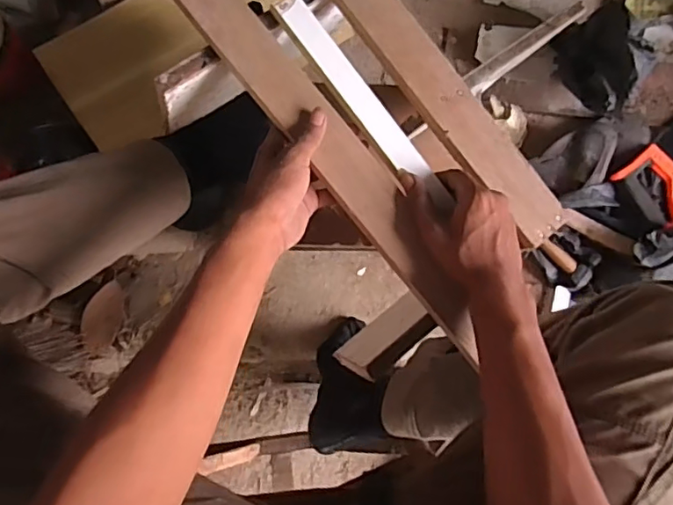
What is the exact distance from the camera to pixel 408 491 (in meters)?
0.471

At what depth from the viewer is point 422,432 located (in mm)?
694

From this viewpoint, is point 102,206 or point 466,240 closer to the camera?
point 466,240

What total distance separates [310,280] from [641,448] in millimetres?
564

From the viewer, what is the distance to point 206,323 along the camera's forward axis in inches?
16.22

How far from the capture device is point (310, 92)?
20.20 inches

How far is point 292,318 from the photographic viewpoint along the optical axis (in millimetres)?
944

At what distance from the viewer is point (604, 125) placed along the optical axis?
3.061 feet

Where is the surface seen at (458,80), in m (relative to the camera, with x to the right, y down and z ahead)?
(0.123, -0.176, 0.553)

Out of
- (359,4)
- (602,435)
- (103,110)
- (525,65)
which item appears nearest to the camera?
(602,435)

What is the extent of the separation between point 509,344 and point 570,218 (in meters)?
0.563

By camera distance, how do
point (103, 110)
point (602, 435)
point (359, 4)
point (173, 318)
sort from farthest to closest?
point (103, 110) > point (359, 4) > point (602, 435) > point (173, 318)

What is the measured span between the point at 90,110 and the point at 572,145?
0.787 metres

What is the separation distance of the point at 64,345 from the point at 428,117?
646 millimetres

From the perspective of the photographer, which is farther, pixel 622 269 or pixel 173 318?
pixel 622 269

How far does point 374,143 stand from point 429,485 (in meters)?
0.296

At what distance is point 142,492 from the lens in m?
0.346

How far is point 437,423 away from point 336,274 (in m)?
0.320

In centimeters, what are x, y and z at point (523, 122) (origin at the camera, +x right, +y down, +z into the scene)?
(31.9, -22.7, 94.9)

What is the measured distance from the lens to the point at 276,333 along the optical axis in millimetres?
947

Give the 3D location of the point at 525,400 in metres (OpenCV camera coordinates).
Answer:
(0.137, 0.103, 0.432)

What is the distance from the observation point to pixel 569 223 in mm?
940

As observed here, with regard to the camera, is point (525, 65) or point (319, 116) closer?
point (319, 116)
